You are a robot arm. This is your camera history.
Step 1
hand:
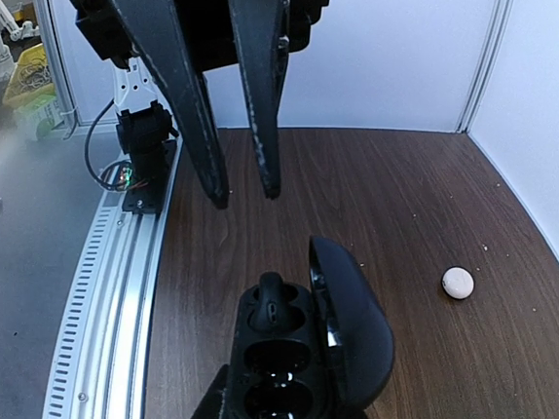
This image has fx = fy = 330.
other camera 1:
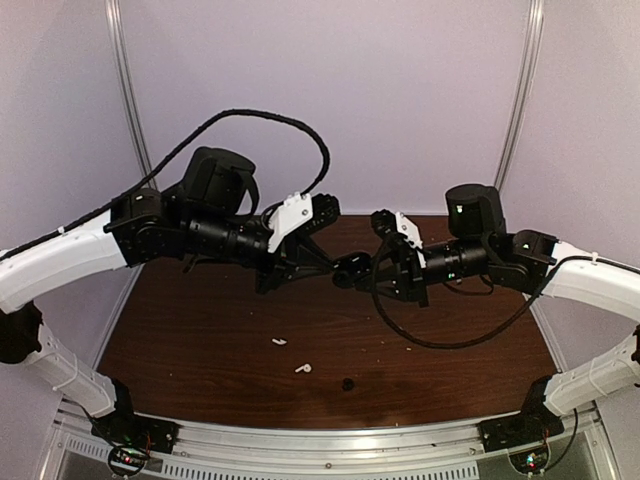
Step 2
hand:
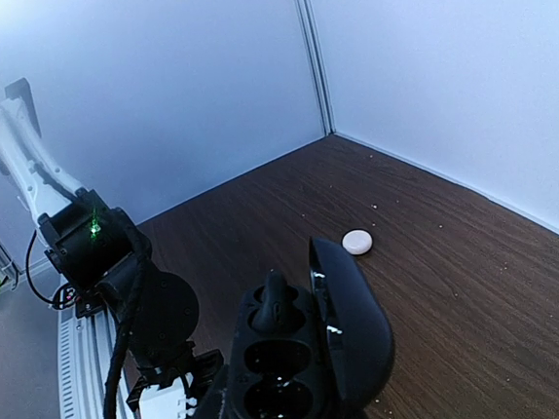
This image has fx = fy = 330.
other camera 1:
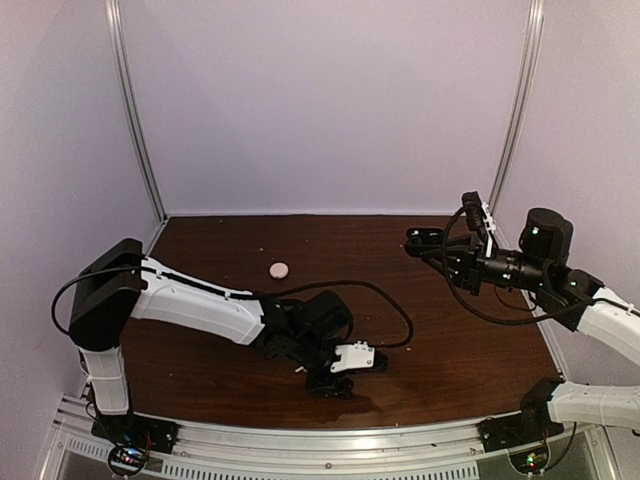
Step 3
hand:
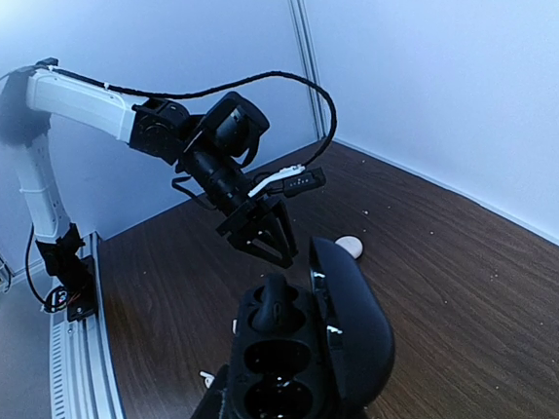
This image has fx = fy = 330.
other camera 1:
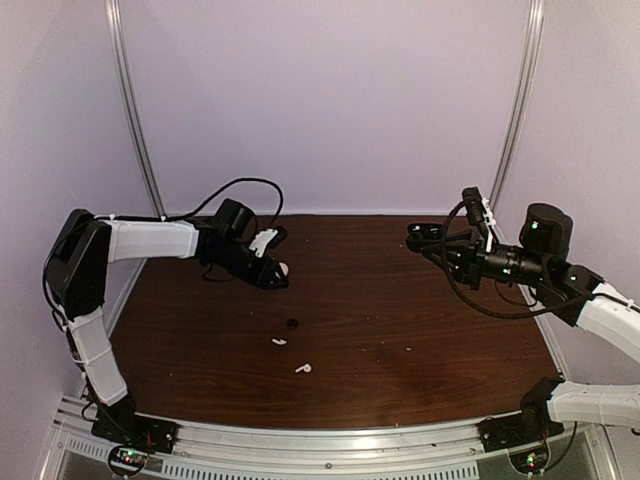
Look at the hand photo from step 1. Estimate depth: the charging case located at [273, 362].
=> Approximately 7.8 cm.
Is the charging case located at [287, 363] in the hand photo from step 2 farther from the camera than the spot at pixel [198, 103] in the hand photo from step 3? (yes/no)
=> No.
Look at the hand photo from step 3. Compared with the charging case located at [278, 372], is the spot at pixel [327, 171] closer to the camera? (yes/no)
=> No.
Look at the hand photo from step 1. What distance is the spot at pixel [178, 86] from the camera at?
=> Approximately 7.8 cm.
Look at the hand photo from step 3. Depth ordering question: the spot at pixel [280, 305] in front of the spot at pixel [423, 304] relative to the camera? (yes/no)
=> Yes.
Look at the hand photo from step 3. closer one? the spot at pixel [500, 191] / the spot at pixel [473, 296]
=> The spot at pixel [473, 296].
